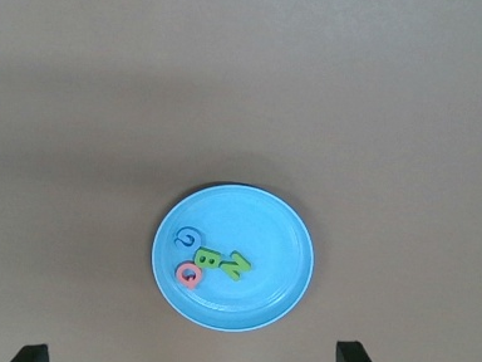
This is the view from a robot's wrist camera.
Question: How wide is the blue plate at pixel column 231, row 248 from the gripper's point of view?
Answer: 19.7cm

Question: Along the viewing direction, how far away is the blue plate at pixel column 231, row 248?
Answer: 61.2cm

